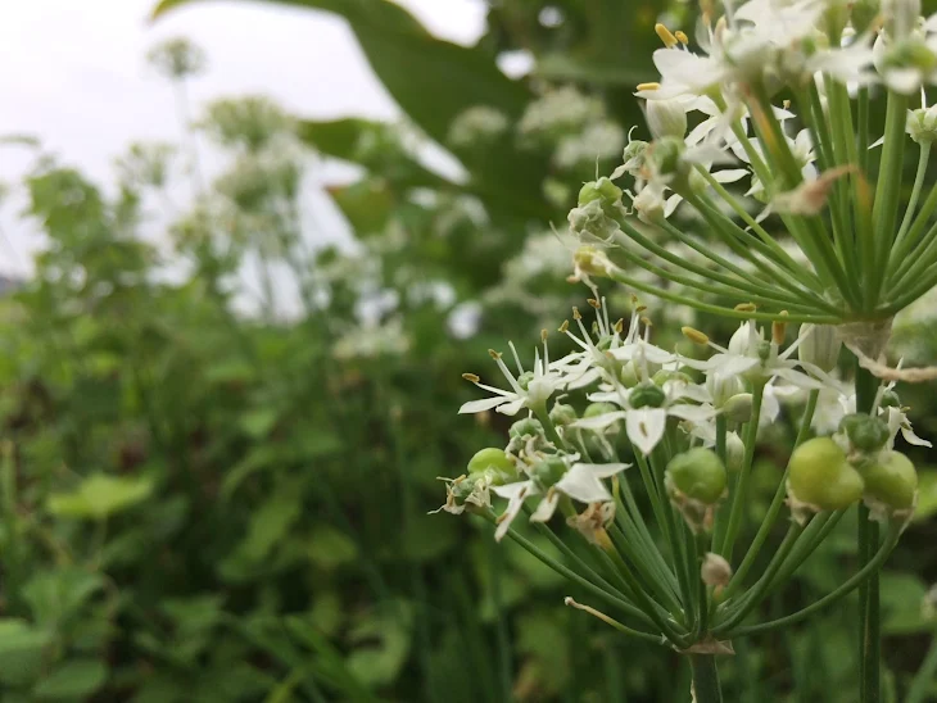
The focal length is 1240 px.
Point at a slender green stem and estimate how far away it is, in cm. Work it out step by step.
Position in the image: (887, 191)
Edges: (872, 307), (900, 94)
Span in pixels = sqrt((900 - 872)**2 + (307 - 94)**2) = 215 px
Real span ~ 1.6 cm
Distance from the camera = focal length * real span / span in pixels = 1240 * 1.6 / 215 = 9.2 cm
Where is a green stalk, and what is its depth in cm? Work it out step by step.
Position in the image: (865, 588)
Edges: (860, 367), (870, 701)
Span in pixels = sqrt((870 - 860)**2 + (701 - 367)**2) = 334 px
Real span ~ 2.7 cm
Distance from the camera = focal length * real span / span in pixels = 1240 * 2.7 / 334 = 10.0 cm
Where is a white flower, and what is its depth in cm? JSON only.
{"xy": [520, 385], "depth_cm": 10.9}
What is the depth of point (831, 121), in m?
0.096
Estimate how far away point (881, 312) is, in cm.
9.8
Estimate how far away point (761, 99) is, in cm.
9.0
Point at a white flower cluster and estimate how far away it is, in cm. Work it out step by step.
Position in the image: (641, 407)
Edges: (448, 480), (891, 388)
Span in pixels = sqrt((891 - 448)**2 + (480 - 388)**2) = 452 px
Real span ~ 3.7 cm
Distance from the camera = focal length * real span / span in pixels = 1240 * 3.7 / 452 = 10.2 cm
